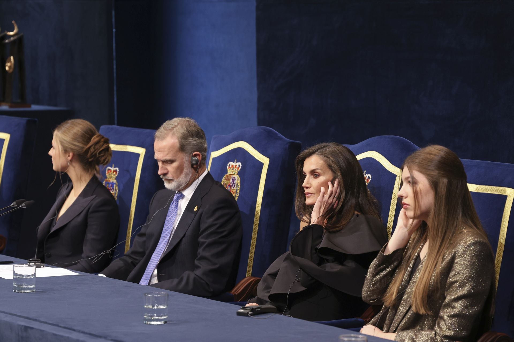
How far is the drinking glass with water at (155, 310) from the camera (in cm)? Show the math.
Edges: (155, 291), (155, 324)
True size ≈ 8.4 cm
Size in the image = 324 - 291 = 33 px
Focal length ≈ 1500 px
Depth = focal length × true size / size in the image = 1500 × 8.4 / 33 = 381.8 cm
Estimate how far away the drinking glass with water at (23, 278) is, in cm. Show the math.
Edges: (24, 264), (24, 292)
True size ≈ 8.7 cm
Size in the image = 292 - 264 = 28 px
Depth = focal length × true size / size in the image = 1500 × 8.7 / 28 = 466.1 cm
